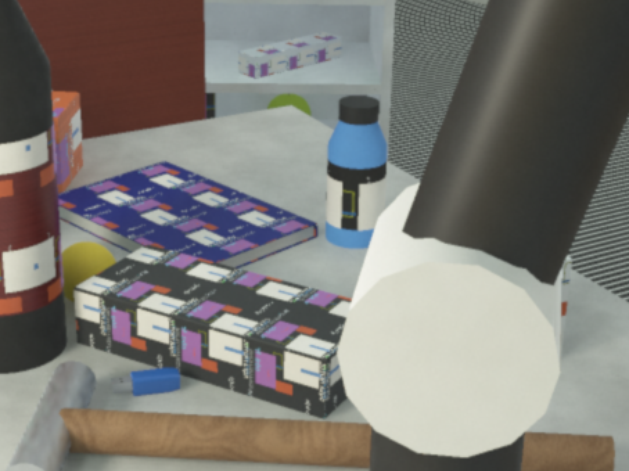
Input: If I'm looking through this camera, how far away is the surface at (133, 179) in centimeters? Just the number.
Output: 113.5
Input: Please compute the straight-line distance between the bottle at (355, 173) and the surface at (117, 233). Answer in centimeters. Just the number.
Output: 18.2
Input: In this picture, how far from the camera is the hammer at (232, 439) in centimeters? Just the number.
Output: 76.8
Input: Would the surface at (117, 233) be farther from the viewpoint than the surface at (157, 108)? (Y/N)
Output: N
